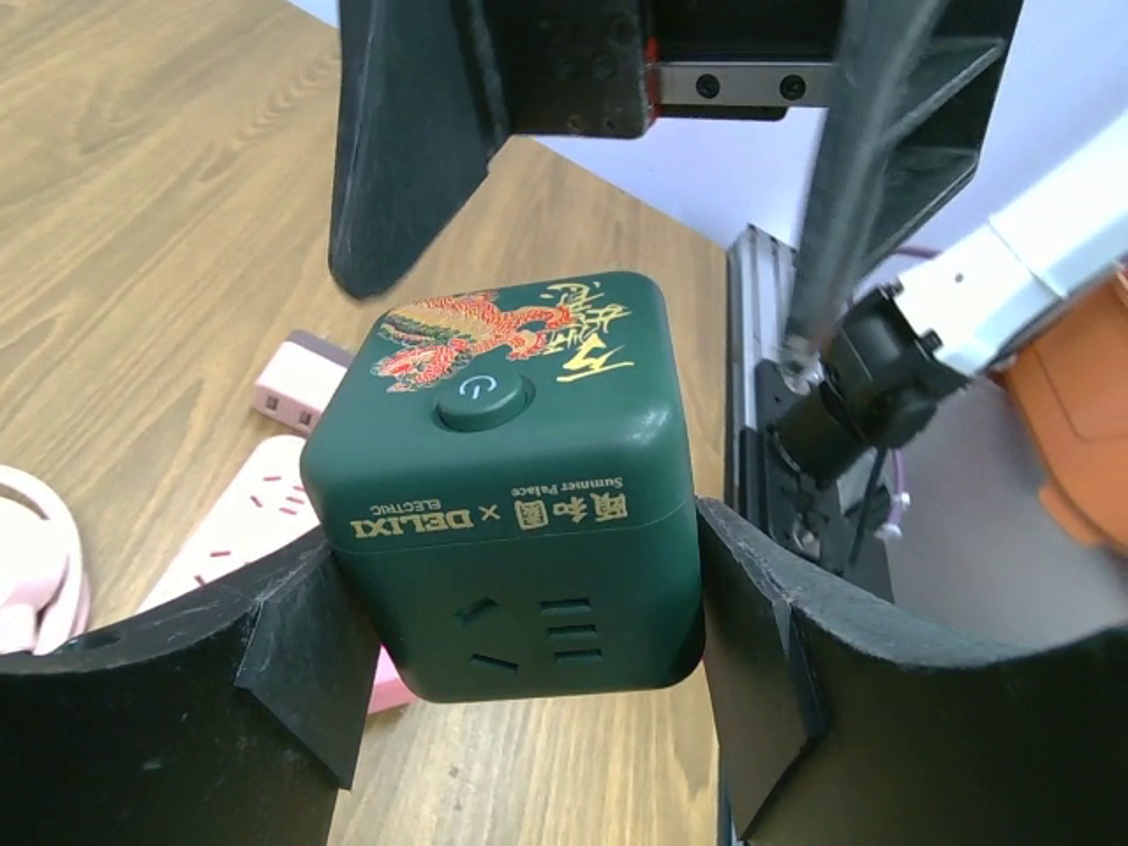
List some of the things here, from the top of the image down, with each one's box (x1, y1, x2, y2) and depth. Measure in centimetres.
- orange chair: [1003, 268, 1128, 555]; 71.1 cm
- pink power strip: [137, 435, 416, 714]; 29.4 cm

